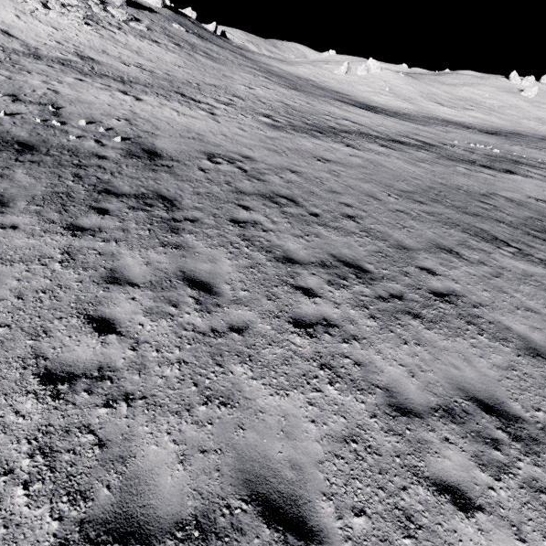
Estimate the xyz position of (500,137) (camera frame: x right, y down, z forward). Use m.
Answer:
(30.25, -18.01, 39.82)

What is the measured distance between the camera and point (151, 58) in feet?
96.3

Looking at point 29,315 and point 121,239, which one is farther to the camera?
point 121,239

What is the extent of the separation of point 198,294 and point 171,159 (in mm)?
7939

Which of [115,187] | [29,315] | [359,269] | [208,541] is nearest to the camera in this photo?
[208,541]

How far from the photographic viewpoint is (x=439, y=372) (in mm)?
5586

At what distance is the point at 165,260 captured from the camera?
664 centimetres

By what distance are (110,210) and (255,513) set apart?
7.58 meters

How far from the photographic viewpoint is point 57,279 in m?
5.56

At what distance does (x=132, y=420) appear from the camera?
388cm

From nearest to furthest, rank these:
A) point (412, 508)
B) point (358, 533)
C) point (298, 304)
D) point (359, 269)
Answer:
point (358, 533), point (412, 508), point (298, 304), point (359, 269)

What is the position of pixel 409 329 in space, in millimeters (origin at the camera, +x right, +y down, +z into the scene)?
(2927, 1224, 6378)

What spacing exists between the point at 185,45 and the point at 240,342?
47.2m

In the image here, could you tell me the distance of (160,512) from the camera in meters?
3.20

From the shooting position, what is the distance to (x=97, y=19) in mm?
32625

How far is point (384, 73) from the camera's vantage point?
65.2 m

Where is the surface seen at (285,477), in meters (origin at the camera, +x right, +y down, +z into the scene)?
(0.16, 2.61, 3.71)

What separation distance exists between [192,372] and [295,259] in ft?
13.5

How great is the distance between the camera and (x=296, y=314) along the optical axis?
6088 millimetres

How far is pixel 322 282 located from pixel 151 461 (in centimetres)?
494

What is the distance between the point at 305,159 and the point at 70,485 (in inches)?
587

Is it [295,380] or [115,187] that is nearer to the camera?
[295,380]

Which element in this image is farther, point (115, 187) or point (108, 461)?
point (115, 187)
